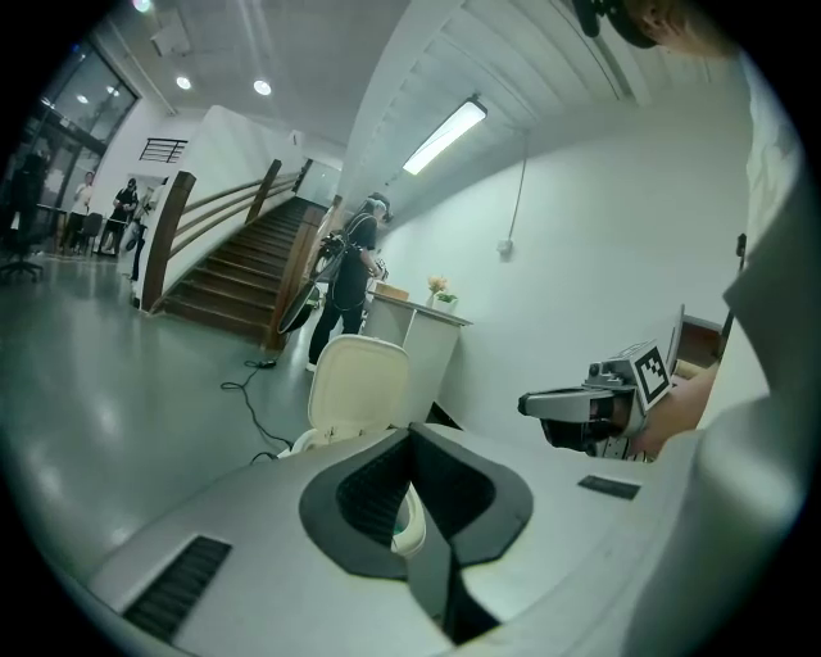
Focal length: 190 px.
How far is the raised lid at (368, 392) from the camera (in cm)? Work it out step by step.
True size ≈ 20.9 cm
Edges: (312, 386), (404, 397)
Apparent size = √((404 - 312)² + (397 - 386)²) = 93 px
Depth = focal length · true size / apparent size = 190 · 20.9 / 93 = 42.7 cm
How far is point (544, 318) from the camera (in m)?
0.956
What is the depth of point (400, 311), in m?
1.703
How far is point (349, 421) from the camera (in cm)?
41.5
